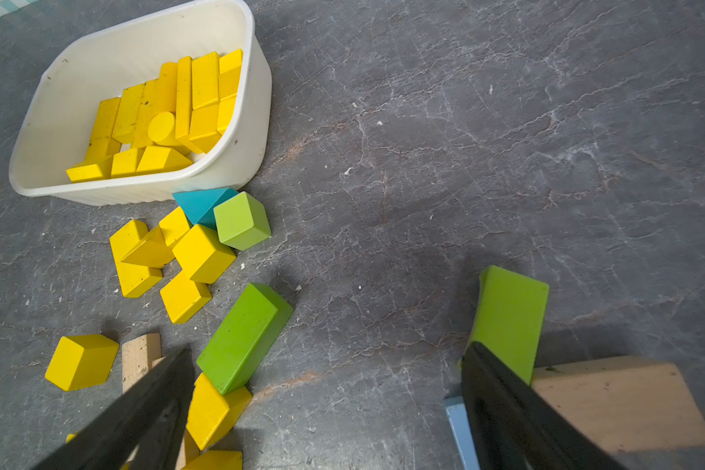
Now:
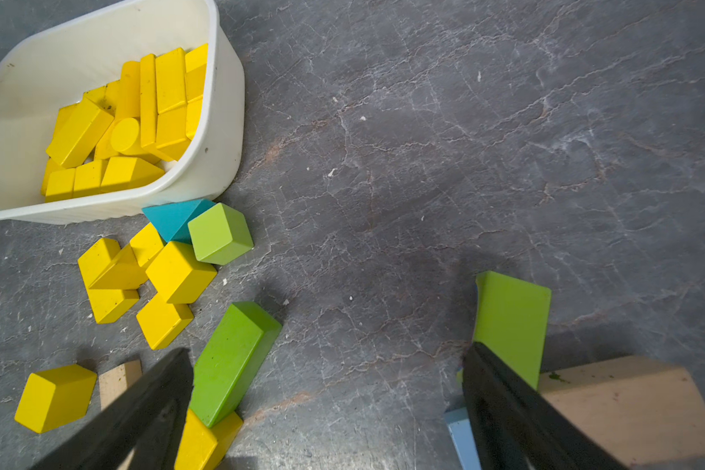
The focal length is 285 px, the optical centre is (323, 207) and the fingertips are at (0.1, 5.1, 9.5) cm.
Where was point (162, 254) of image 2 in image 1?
[188, 235]
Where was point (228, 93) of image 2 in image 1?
[258, 94]
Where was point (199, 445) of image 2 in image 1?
[212, 410]
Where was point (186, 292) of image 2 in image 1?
[208, 272]
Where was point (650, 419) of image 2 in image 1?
[639, 409]
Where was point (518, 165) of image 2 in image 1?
[524, 172]
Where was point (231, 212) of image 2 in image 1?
[253, 201]
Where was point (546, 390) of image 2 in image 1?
[540, 378]
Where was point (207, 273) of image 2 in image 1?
[227, 256]
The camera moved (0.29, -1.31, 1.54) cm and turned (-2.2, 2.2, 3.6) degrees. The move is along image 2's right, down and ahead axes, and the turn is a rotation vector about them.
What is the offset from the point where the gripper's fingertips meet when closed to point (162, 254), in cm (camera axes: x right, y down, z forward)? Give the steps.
In image 1: (188, 235)
Lens distortion: small
Corrected for the turn = (188, 235) rotated by (2.2, -2.2, -3.6) degrees = (177, 233)
Parallax in y = 233 - 254 = -21 px
Pixels from centre = 233 - 207 = 26 px
Depth = (focal length * move down - pixels from centre * move ahead) / parallax = (285 * (-1.31) - 26 * 1.54) / (-21) = (-373.35 - 40.04) / (-21) = -413.39 / (-21) = 19.7 cm
Right of the camera ≈ -11.1 cm
Down from the camera ≈ 3.0 cm
Offset = (right, down, depth) - fingertips = (-11.1, 3.0, 19.7) - (0.1, 5.1, 9.5) = (-11.2, -2.1, 10.2) cm
Between the fingers? no
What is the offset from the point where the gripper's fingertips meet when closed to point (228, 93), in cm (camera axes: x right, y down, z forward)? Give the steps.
In image 1: (258, 94)
Lens distortion: small
Corrected for the turn = (258, 94) rotated by (2.2, -2.2, -3.6) degrees = (238, 85)
Parallax in x = 238 - 228 = 10 px
Pixels from centre = 238 - 323 = -85 px
Depth = (focal length * move right - pixels from centre * move ahead) / parallax = (285 * 0.29 - (-85) * 1.54) / 10 = (82.65 - (-130.9)) / 10 = 213.55 / 10 = 21.4 cm
Right of the camera ≈ -7.1 cm
Down from the camera ≈ -7.9 cm
Offset = (right, down, depth) - fingertips = (-7.1, -7.9, 21.4) - (0.1, 5.1, 9.5) = (-7.2, -13.0, 11.9) cm
Between the fingers? no
